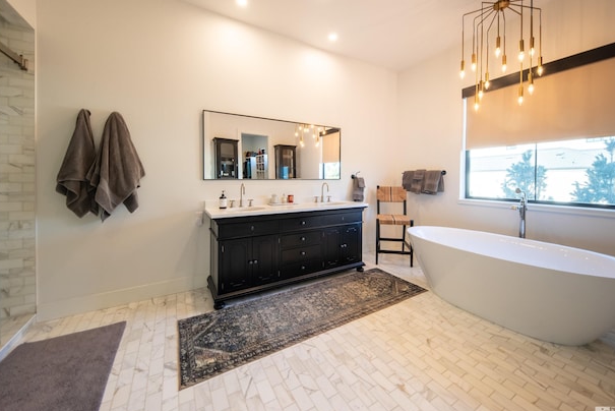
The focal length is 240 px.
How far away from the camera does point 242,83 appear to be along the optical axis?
2.78 m

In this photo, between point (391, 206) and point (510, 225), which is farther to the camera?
point (391, 206)

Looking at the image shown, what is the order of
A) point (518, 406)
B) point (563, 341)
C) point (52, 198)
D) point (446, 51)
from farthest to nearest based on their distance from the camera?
point (446, 51) > point (52, 198) > point (563, 341) > point (518, 406)

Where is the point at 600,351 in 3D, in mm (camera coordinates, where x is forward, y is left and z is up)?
(1720, -2102, -1044)

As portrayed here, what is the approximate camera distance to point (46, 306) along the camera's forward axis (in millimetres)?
2122

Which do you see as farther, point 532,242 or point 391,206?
point 391,206

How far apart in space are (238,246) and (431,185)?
8.94 feet

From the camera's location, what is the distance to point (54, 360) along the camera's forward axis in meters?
1.66

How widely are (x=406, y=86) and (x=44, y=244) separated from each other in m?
4.81

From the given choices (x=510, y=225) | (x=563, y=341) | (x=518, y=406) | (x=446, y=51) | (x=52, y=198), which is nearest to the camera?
(x=518, y=406)

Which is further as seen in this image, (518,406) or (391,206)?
(391,206)

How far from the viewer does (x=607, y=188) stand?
2227 millimetres

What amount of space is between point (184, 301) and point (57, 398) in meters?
1.08

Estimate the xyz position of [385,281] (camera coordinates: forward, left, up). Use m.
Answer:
(2.86, -0.93, -0.89)

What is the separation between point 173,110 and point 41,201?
4.39 ft

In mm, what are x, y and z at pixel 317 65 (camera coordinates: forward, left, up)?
(3275, -146, 1918)

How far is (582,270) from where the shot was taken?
77.3 inches

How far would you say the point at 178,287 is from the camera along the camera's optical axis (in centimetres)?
260

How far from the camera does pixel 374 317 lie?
2147 mm

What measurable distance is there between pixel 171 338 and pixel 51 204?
1547 mm

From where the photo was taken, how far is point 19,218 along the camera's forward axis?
6.55 feet

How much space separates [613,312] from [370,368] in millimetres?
1596

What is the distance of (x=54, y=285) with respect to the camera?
7.03ft
